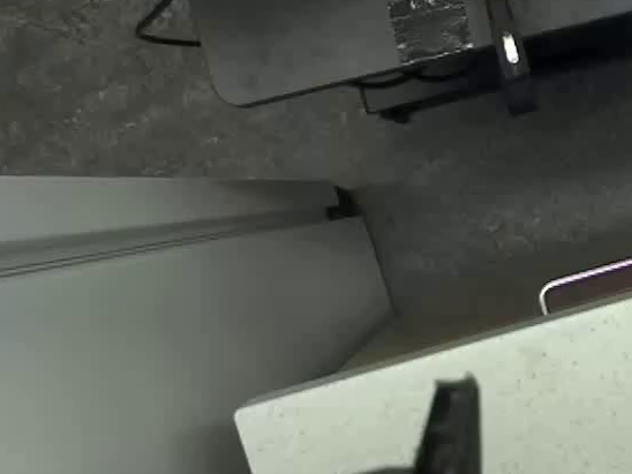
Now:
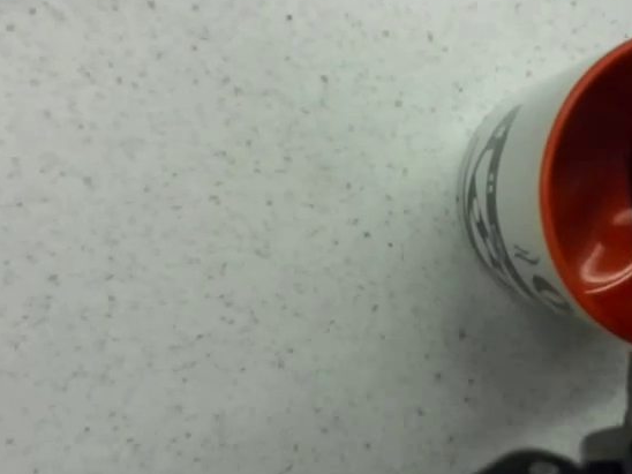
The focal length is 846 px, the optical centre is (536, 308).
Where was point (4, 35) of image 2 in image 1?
[588, 333]
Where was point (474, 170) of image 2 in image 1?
out of view
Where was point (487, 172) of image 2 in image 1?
out of view
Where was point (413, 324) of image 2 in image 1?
out of view
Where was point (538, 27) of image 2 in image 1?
out of view
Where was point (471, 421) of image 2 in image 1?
out of view
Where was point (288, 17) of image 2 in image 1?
out of view
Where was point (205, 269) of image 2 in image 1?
out of view
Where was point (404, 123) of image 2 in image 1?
out of view
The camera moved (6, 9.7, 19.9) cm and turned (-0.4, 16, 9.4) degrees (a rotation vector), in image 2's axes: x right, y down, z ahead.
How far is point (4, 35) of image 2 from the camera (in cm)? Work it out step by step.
In image 1: (588, 333)
Lens distortion: small
Corrected for the turn = (588, 333) rotated by (0.4, -16, -9.4) degrees = (353, 338)
Parallax in x = 353 - 4 = 349 px
Pixels from centre = 353 - 536 = -183 px
Depth = (focal length · move right - pixels from centre · move ahead) / parallax = (846 · 6 - (-183) · 19.9) / 349 = (5076 - (-3641.7)) / 349 = 8717.7 / 349 = 25.0 cm
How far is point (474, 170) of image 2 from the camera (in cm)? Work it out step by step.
In image 1: out of view, so can't triangulate
Depth by eye ≈ 27.2 cm
